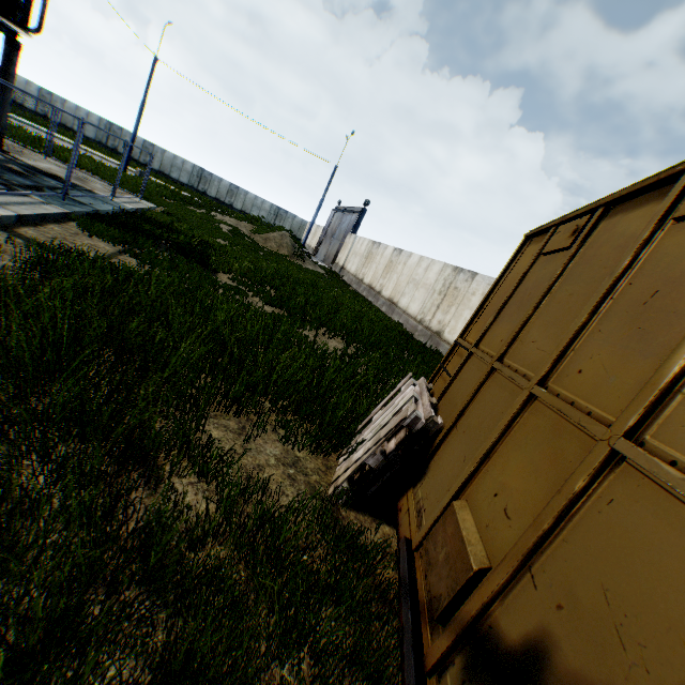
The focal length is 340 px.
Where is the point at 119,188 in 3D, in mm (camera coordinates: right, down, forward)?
(-11107, -7644, 17047)

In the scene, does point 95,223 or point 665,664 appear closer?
point 665,664

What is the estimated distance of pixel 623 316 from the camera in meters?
1.94

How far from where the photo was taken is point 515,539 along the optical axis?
175 cm

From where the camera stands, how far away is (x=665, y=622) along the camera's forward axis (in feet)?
3.32

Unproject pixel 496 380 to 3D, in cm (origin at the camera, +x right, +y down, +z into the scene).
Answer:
(135, 33, 302)

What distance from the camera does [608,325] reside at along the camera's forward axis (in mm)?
2016

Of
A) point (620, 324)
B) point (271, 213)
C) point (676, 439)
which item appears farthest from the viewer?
point (271, 213)

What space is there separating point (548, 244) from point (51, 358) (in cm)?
503

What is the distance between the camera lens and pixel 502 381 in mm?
2891

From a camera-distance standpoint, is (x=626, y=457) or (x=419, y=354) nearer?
(x=626, y=457)

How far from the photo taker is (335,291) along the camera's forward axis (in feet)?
54.4

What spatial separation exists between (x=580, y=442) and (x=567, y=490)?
0.95ft

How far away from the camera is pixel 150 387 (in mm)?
3205

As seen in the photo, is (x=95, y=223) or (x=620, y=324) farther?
(x=95, y=223)

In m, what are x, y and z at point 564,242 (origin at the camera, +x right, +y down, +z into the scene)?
(2.09, -0.94, 3.22)

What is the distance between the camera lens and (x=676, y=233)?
1.92 m

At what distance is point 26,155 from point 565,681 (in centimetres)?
1978

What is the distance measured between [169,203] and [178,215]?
2.76 metres

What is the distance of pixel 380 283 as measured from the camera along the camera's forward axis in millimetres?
21359

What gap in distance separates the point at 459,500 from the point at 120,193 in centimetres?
1883

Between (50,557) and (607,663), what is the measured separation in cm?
277

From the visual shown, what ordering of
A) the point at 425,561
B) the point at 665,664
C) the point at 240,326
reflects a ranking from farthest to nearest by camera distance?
1. the point at 240,326
2. the point at 425,561
3. the point at 665,664
